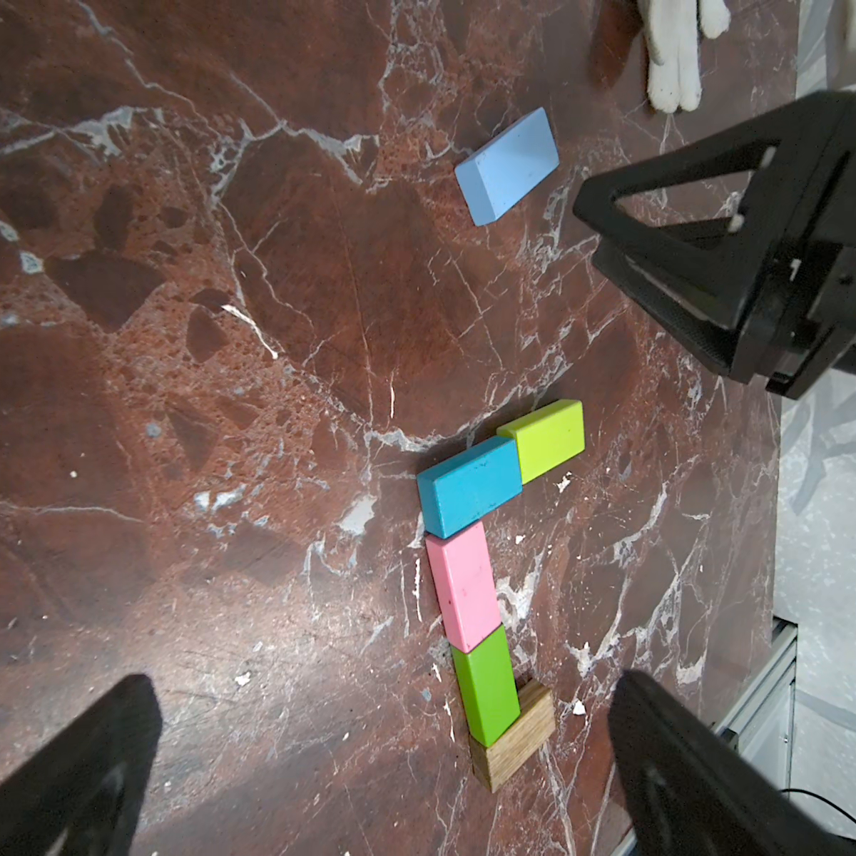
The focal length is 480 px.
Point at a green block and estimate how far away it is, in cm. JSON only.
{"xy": [480, 667], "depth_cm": 25.8}
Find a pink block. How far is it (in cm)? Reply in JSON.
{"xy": [461, 566], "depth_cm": 24.3}
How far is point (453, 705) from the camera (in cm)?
27.0
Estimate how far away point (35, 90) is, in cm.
14.3
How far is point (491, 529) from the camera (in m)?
0.276
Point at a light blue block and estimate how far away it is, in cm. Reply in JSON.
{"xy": [503, 170], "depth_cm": 23.7}
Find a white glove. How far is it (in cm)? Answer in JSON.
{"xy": [670, 28], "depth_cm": 32.4}
